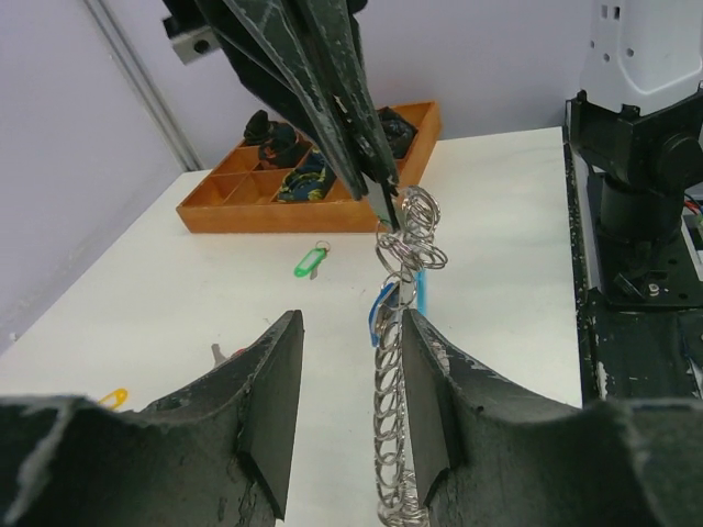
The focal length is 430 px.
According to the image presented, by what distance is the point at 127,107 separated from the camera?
2.596 ft

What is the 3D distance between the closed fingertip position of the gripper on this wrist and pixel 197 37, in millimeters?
122

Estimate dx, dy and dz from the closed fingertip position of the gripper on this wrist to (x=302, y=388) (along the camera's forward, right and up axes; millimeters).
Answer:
(247, -49, -97)

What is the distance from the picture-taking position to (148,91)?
2.665 ft

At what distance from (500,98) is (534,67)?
63mm

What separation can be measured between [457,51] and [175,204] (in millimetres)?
541

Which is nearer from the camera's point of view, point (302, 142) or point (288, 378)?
point (288, 378)

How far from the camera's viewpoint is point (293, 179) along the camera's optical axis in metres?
0.60

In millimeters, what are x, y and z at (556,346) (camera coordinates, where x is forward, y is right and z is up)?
(354, 164, -69)

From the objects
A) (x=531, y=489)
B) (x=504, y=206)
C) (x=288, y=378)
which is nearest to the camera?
(x=531, y=489)

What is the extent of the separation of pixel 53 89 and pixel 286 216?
0.45 m

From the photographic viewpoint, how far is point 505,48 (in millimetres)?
610

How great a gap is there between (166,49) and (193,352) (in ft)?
1.92

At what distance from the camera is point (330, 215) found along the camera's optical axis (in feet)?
1.77

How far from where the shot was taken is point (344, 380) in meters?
0.39

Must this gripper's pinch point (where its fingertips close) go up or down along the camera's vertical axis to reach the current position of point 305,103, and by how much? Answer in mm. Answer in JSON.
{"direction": "up", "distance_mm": 66}

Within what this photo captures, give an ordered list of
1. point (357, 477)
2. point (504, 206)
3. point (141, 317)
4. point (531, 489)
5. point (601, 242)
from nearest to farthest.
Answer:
point (531, 489) → point (357, 477) → point (601, 242) → point (504, 206) → point (141, 317)

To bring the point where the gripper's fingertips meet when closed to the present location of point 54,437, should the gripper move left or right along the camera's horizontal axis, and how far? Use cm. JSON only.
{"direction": "left", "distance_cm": 2.1}

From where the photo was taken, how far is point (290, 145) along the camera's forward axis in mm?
663

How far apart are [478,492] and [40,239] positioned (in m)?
0.78

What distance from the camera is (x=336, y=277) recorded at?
0.50 metres

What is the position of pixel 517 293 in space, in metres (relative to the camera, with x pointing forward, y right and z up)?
(0.406, 0.151, -0.029)

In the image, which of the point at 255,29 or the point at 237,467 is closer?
the point at 237,467

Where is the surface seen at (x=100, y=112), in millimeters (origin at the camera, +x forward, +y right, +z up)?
(740, -450, 262)

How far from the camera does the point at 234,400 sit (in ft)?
0.25

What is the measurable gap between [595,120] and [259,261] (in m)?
0.41

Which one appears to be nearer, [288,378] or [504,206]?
[288,378]
